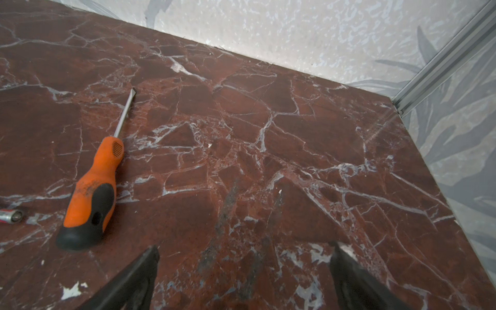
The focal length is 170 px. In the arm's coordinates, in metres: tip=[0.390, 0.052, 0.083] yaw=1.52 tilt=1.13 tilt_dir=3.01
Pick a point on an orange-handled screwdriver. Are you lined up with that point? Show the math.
Orange-handled screwdriver: at (91, 188)
Going straight down, the gripper lands at: (225, 273)
Error right in the picture ≈ -0.117 m
Error up in the picture ≈ 0.051 m
Picture right, in the arm's axes = (cos(yaw), sin(yaw)) = (cos(1.52), sin(1.52)) = (0.051, 0.999)
Picture up, in the arm's axes = (-sin(yaw), cos(yaw)) = (-0.999, 0.051)
Move = error right × picture right + error up × picture up = -0.117 × (0.051, 0.999) + 0.051 × (-0.999, 0.051) = (-0.057, -0.114) m
Target = tip + move = (0.390, 0.052) + (-0.057, -0.114) = (0.333, -0.062) m
Length of the move = √((-0.057)² + (-0.114)²) = 0.127 m
Lined up (within 0.02 m)? 0.127 ≥ 0.02, so no
